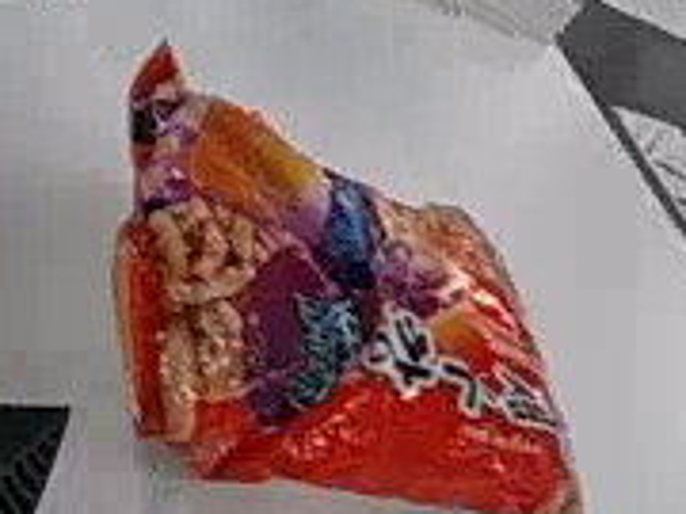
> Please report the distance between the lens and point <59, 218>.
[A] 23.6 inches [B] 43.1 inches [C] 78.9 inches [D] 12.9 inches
D
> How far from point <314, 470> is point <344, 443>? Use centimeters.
1.4 centimeters
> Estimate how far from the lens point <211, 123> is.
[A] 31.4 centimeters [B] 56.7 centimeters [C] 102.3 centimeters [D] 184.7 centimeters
A
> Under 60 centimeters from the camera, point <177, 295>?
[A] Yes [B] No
A
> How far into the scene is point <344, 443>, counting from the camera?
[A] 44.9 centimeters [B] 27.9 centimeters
B
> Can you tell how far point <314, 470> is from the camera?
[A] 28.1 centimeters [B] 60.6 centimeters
A
